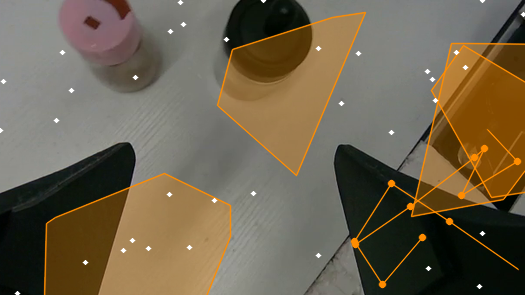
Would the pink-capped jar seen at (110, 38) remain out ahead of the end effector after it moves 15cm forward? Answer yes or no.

No

